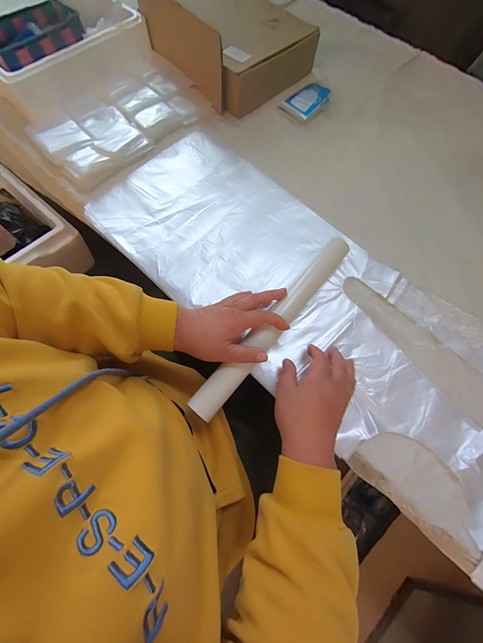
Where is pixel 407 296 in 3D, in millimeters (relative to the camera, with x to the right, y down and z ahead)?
(276, -41, 435)

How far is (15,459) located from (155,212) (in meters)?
0.43

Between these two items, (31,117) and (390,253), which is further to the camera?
(31,117)

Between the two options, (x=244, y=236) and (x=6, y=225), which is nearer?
(x=244, y=236)

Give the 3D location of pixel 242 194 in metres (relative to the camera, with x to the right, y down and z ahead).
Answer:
(0.002, -0.244, 0.504)

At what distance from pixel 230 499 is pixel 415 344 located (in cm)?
35.9

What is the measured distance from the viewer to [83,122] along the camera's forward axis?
1.738 ft

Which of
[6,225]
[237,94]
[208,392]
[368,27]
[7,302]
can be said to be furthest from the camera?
[368,27]

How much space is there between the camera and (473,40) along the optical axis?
1154 mm

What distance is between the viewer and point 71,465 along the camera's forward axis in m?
0.18

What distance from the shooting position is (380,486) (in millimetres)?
363

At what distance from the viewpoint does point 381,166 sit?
0.53 metres

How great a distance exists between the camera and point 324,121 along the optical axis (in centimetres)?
56.7

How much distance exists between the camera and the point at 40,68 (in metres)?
0.49

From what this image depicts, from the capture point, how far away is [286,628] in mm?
211

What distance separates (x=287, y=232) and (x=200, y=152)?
0.25 m

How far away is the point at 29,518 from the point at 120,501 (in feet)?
0.18

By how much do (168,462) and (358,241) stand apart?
47.1 cm

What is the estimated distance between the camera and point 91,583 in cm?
14.7

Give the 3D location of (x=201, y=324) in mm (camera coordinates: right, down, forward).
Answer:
(-52, 3, 339)

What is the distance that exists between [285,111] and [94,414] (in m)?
0.67

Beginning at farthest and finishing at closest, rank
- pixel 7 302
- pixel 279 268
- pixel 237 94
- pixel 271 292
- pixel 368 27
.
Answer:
pixel 368 27 > pixel 237 94 > pixel 279 268 > pixel 271 292 > pixel 7 302

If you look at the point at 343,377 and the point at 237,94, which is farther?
the point at 237,94
